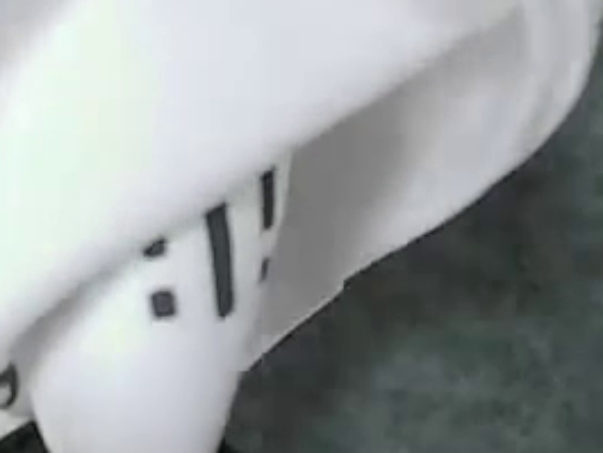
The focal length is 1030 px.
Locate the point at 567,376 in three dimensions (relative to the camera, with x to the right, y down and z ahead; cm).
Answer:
(4.3, 2.5, 17.5)

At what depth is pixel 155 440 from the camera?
0.378ft

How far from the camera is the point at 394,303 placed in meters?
0.17

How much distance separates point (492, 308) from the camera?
6.68 inches

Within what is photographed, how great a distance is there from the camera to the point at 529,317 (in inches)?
6.73

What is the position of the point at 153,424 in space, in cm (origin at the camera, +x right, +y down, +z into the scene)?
(-1.7, 2.2, 11.5)

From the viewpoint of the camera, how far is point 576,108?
0.16m

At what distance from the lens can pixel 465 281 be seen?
6.60 inches

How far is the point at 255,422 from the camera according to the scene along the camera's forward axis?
0.17 metres

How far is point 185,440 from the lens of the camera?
4.59 inches

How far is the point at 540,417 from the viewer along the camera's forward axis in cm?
17.6
